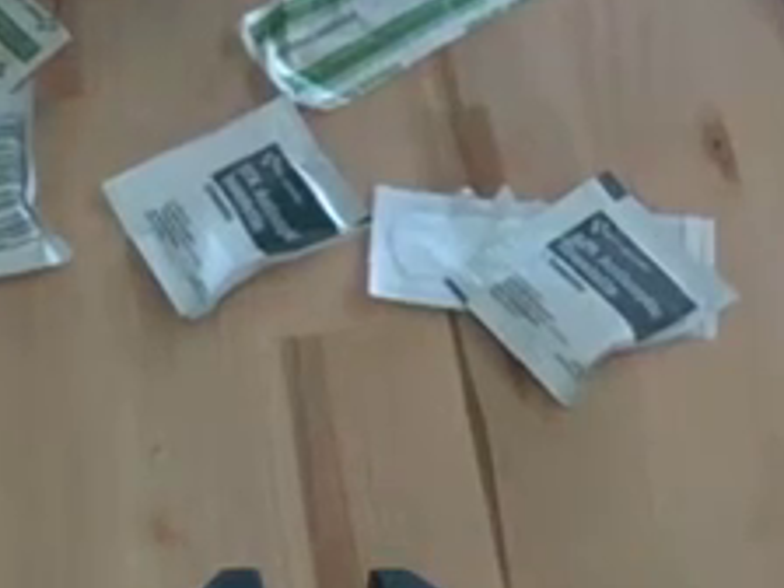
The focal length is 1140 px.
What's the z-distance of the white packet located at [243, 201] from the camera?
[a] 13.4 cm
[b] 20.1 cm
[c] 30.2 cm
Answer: c
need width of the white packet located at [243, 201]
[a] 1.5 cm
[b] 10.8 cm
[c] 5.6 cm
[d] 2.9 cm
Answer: c
